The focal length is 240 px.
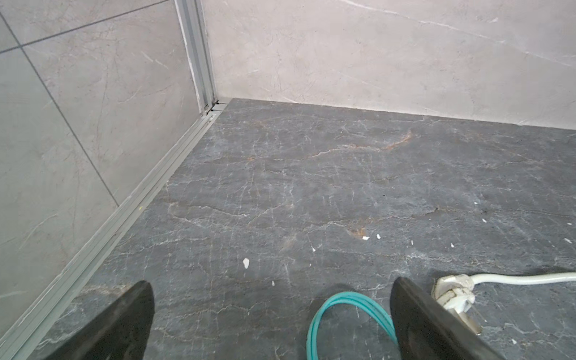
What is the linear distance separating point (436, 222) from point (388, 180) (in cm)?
7.1

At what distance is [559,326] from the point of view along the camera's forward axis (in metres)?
0.221

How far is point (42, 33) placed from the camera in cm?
22.4

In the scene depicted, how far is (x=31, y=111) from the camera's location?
22.9 centimetres

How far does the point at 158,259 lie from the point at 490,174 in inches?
16.67

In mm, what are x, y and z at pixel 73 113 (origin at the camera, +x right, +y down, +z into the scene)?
(-259, -75, 271)

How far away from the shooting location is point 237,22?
43.2 cm

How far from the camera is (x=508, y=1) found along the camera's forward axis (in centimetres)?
35.1

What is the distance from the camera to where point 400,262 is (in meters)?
0.256

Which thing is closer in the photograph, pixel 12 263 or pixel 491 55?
pixel 12 263

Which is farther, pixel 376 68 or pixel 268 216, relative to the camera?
pixel 376 68

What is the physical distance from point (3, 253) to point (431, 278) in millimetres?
421

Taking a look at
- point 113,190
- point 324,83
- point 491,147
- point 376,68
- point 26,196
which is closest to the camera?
point 26,196

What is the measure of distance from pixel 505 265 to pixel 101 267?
403 mm

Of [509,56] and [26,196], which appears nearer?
[26,196]

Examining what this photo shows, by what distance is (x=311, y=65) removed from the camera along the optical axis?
45.7cm

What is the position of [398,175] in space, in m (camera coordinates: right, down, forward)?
(0.149, -0.008, 0.340)

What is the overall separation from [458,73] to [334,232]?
0.358 meters

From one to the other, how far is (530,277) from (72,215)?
19.43 inches

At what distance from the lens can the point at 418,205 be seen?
30.5 centimetres

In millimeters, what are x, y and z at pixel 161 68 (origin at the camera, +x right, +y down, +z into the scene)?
(-222, -182, 397)

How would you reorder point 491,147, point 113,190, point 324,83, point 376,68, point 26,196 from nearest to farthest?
point 26,196, point 113,190, point 491,147, point 376,68, point 324,83

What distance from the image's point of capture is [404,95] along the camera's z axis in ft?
1.509
